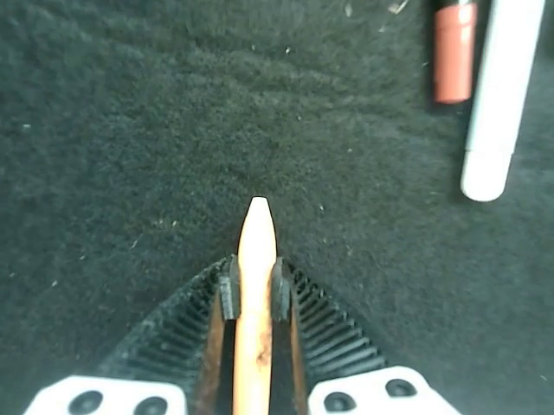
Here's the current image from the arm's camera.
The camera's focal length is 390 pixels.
(1) How far is the table seen at (x=130, y=130) from me, looking through this camera?
Solution: From where the picture was taken, the table seen at (x=130, y=130) is about 14.0 centimeters away.
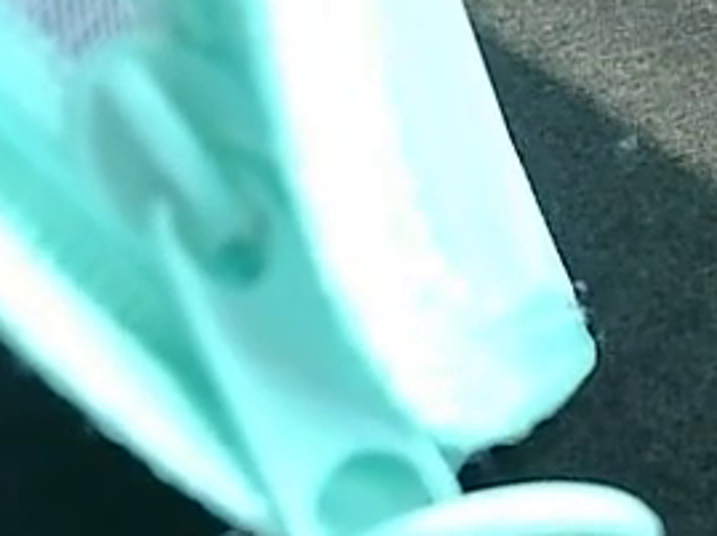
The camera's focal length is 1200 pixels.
(2) How far is point (x=593, y=201) from me, looking through this camera?
Solution: From where the picture was taken, point (x=593, y=201) is about 28.6 centimeters away.
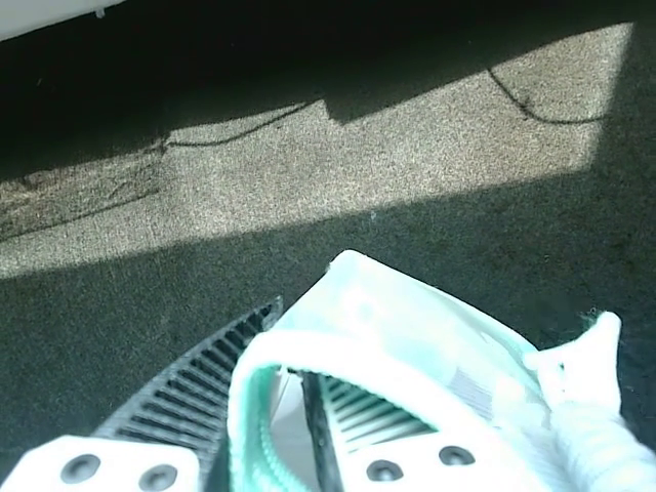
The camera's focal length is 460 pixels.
(3) How far is point (x=356, y=458) from me, looking through this camera?
Solution: From where the picture was taken, point (x=356, y=458) is about 7.4 centimeters away.
